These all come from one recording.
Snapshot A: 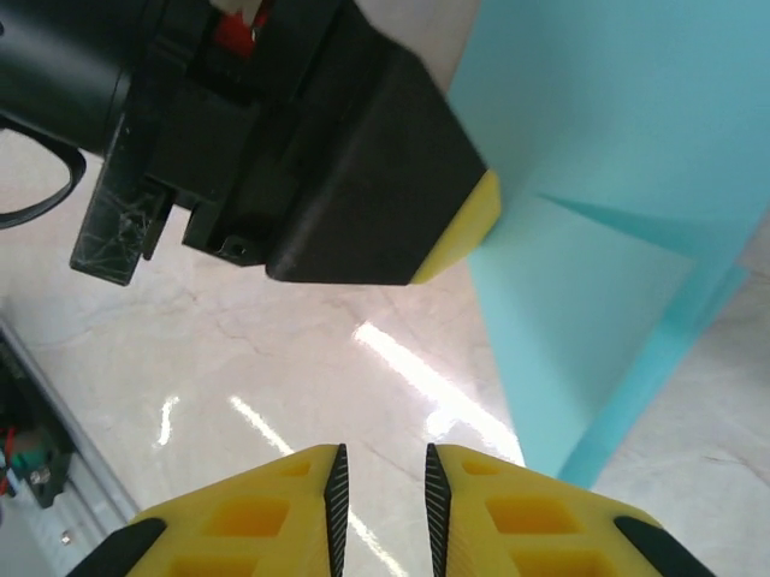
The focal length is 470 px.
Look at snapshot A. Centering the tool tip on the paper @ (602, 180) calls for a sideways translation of 6.2 centimetres to the right.
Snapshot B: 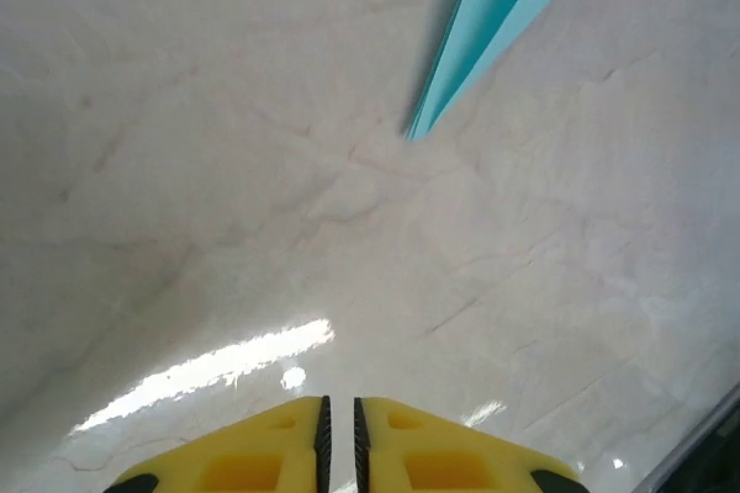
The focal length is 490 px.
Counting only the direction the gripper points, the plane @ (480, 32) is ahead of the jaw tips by 8.7 centimetres.
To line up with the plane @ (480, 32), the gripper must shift right.
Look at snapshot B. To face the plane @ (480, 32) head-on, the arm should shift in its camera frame up.
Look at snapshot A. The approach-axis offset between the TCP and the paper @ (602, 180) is 6.7 centimetres.
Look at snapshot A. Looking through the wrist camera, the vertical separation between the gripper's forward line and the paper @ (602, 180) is 4.1 centimetres up.
